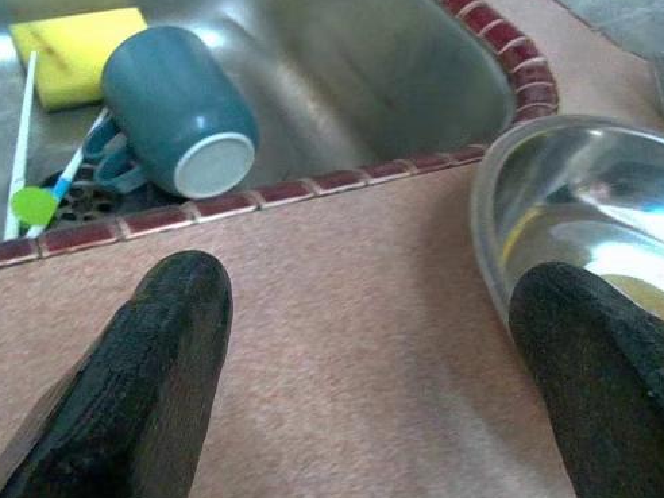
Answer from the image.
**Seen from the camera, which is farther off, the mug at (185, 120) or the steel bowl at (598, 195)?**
mug

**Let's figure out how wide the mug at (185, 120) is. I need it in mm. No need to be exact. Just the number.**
93

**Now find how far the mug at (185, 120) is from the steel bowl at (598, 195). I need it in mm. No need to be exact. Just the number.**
237

